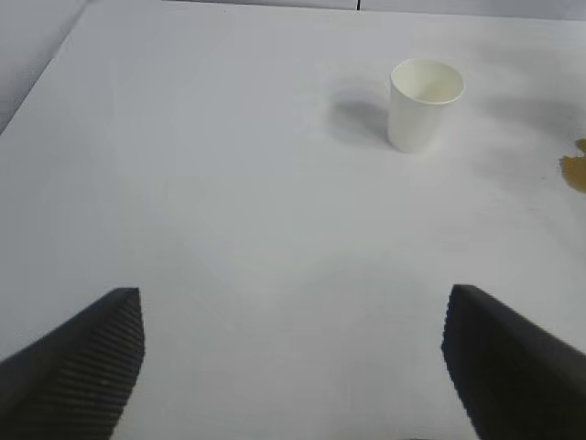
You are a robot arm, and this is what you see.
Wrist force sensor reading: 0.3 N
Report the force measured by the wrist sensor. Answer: The wrist sensor reads 0.3 N.
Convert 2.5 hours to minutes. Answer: 150 minutes
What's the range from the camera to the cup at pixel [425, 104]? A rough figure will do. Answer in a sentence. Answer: The estimated depth of the cup at pixel [425, 104] from the camera is 0.45 meters.
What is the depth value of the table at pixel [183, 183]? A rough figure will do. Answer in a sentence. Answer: The table at pixel [183, 183] is at a depth of 0.47 meters.
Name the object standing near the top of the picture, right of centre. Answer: It is a plain white cup.
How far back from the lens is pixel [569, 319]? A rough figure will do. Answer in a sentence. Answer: Seen from the camera, pixel [569, 319] lies at a depth of 0.39 meters.
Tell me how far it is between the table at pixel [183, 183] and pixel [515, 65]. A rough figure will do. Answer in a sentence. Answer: The Euclidean distance from the table at pixel [183, 183] to pixel [515, 65] measures 0.44 meters.
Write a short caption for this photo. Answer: A white cup stands on a pale, glossy tabletop, seen between the dark fingers of a gripper.
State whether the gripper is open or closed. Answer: The gripper is open, with its two fingers spread wide apart.
